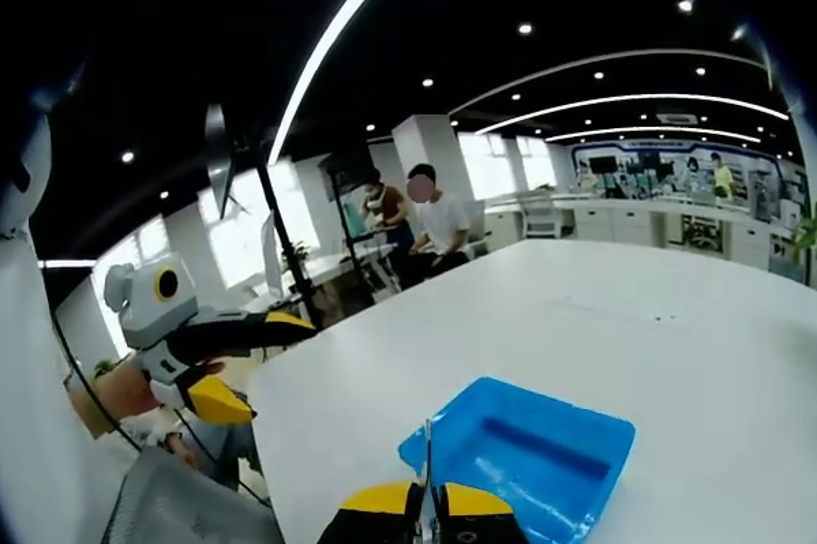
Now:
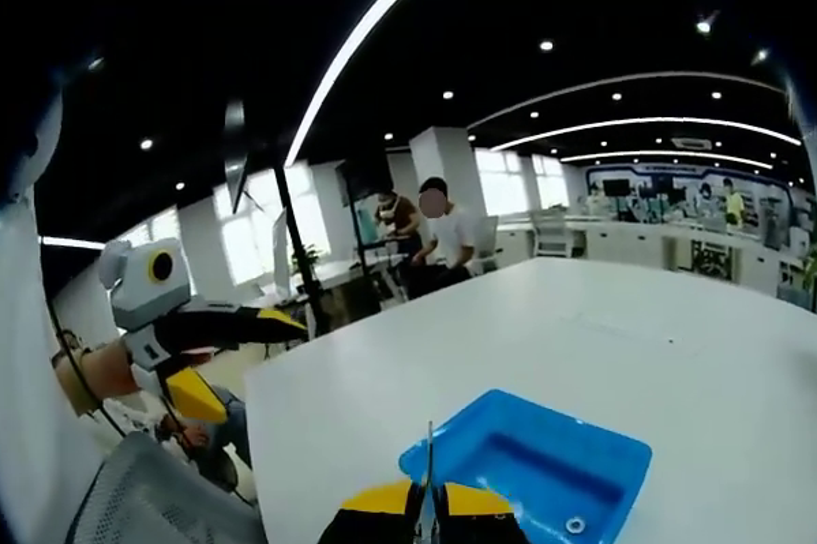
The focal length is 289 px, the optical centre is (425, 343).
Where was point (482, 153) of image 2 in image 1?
[466, 137]
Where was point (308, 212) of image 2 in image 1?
[295, 208]
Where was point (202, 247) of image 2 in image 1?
[192, 253]
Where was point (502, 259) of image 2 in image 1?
[492, 242]
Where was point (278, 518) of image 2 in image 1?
[292, 512]
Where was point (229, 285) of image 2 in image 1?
[222, 289]
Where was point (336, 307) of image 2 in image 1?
[329, 302]
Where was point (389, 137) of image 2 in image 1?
[371, 128]
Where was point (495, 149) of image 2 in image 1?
[479, 132]
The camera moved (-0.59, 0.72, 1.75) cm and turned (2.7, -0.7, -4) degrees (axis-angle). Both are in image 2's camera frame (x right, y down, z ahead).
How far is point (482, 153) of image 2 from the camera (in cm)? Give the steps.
In image 1: (466, 137)
Lens distortion: too large to triangulate
Depth ≈ 468.9 cm
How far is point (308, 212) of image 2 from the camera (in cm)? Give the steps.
In image 1: (295, 208)
Lens distortion: too large to triangulate
Depth ≈ 384.1 cm
